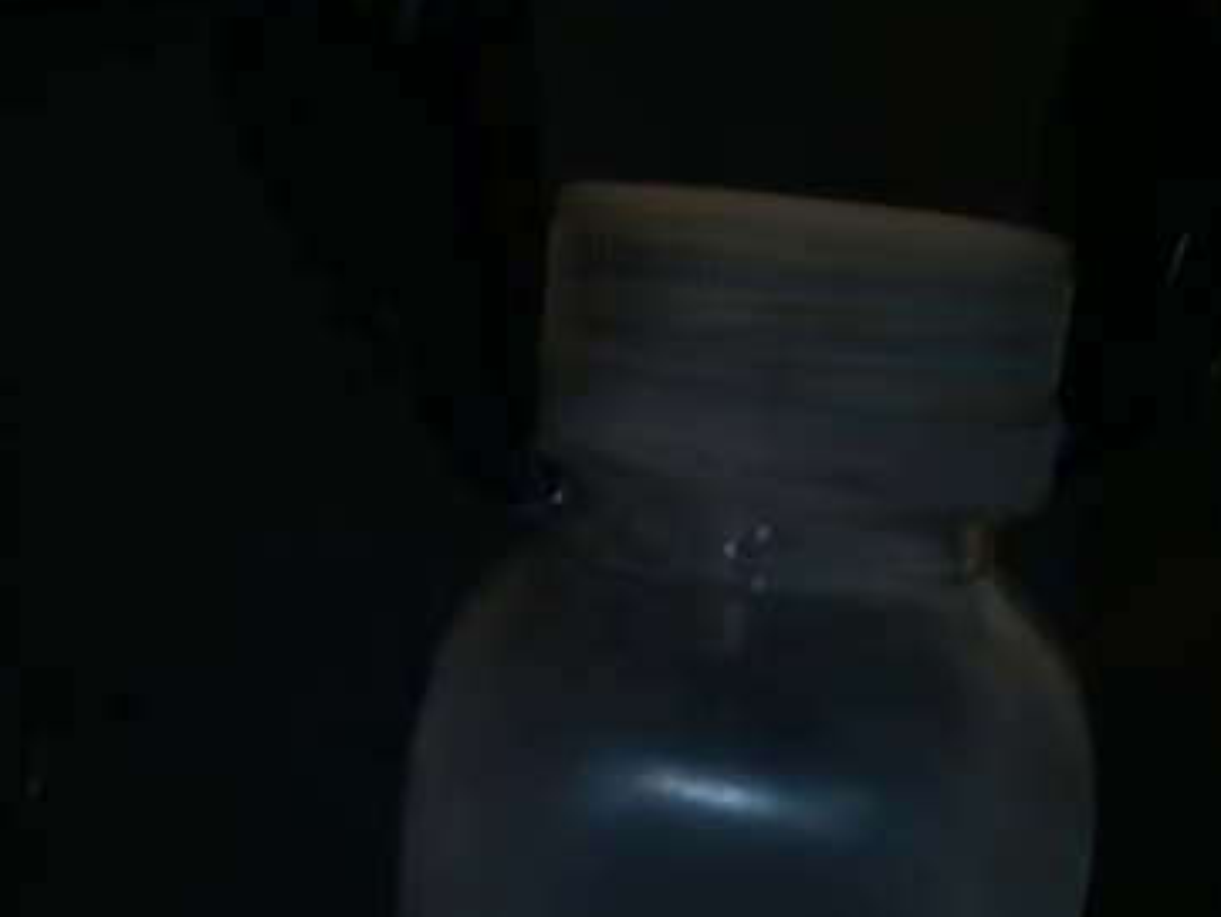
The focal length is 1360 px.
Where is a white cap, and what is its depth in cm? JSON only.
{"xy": [830, 356], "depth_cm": 7.9}
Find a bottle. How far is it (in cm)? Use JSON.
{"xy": [749, 796], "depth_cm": 9.1}
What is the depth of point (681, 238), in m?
0.080
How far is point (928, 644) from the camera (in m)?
0.092
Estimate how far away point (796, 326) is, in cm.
7.9
